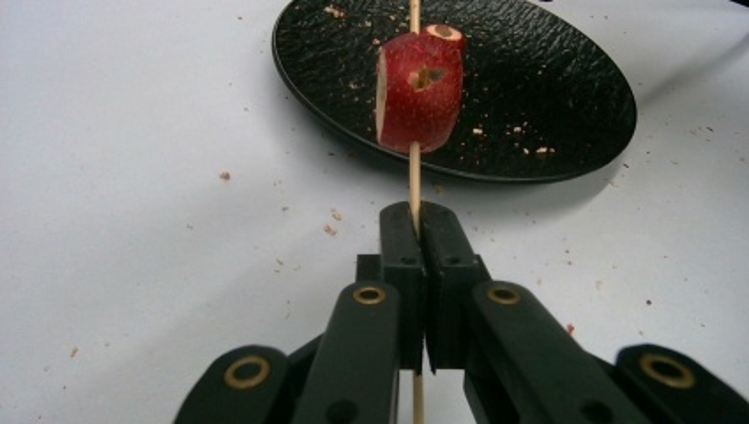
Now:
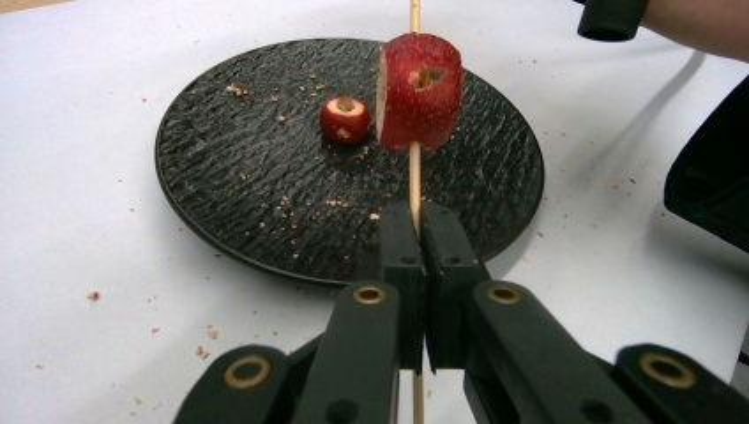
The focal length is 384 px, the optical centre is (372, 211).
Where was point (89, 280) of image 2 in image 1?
[219, 162]
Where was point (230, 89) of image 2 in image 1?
[328, 10]
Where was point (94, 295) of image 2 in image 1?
[226, 175]
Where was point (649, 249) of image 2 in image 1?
[730, 188]
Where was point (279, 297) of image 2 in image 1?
[393, 193]
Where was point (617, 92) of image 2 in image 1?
[690, 51]
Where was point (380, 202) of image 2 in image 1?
[479, 120]
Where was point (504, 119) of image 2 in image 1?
[589, 59]
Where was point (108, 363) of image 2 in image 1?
[248, 230]
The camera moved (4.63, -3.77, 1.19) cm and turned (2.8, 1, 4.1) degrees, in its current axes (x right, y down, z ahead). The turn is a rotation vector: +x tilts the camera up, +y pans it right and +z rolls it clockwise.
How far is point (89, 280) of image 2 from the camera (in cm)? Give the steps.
Same point in image 1: (219, 162)
Lens distortion: small
Corrected for the turn = (219, 162) rotated by (-2.8, -1, -4.1) degrees = (209, 192)
Shift in x = 209 − 89 = 120 px
Pixels from centre = 209 − 372 = -163 px
Depth = (focal length × move right − pixels from centre × move ahead) / shift = (384 × 4.63 − (-163) × 1.19) / 120 = (1777.92 − (-193.97)) / 120 = 1971.89 / 120 = 16.4 cm
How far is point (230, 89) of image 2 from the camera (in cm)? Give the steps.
Same point in image 1: (328, 10)
Lens distortion: small
Corrected for the turn = (328, 10) rotated by (-2.8, -1, -4.1) degrees = (309, 37)
Shift in x = 309 − 230 = 79 px
Pixels from centre = 309 − 372 = -63 px
Depth = (focal length × move right − pixels from centre × move ahead) / shift = (384 × 4.63 − (-63) × 1.19) / 79 = (1777.92 − (-74.97)) / 79 = 1852.89 / 79 = 23.5 cm
